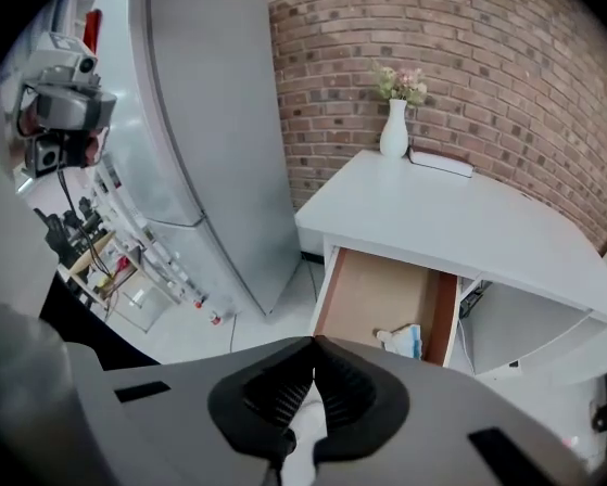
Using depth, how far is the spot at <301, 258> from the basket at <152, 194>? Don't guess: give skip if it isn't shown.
skip

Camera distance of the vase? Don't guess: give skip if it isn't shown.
approximately 50.8cm

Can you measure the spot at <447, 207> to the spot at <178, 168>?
approximately 64.5cm

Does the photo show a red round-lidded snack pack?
no

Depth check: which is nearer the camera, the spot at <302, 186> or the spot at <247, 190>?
the spot at <247, 190>

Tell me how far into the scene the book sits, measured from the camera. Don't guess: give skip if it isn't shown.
approximately 44.1cm

